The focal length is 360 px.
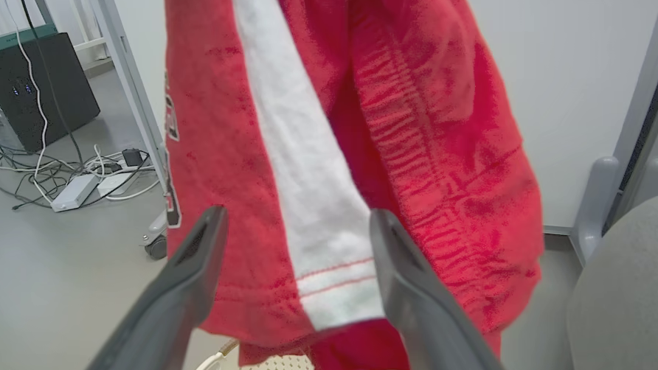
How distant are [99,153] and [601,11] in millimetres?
1735

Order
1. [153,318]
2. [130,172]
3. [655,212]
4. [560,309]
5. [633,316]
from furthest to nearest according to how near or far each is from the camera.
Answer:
[130,172]
[560,309]
[655,212]
[633,316]
[153,318]

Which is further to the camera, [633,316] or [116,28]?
[116,28]

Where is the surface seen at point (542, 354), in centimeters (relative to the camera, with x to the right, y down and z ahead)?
(35.9, 28.6, 61.0)

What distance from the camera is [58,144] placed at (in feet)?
5.459

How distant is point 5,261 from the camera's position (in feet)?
3.066

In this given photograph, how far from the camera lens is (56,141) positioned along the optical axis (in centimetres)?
170.8

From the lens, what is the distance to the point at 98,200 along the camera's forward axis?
1178mm

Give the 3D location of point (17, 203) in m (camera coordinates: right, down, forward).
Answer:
(-1.147, 0.067, 1.215)

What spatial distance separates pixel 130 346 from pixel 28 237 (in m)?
1.324

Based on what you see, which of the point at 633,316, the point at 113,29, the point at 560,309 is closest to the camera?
the point at 633,316

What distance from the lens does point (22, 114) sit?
1.531 metres

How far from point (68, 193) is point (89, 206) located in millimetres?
125

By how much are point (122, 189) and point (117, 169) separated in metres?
0.135

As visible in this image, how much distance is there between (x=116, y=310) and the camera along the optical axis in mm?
757

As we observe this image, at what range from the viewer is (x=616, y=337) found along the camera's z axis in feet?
1.231

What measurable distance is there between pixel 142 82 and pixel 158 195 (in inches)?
17.66

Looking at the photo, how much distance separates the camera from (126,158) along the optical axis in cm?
132.3

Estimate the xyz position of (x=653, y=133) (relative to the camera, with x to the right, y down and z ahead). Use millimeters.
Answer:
(544, -86, 625)

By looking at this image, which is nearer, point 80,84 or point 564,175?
point 564,175

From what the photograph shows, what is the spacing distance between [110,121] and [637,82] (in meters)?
2.143

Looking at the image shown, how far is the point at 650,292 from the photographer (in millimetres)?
346

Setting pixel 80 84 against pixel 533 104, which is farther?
pixel 80 84
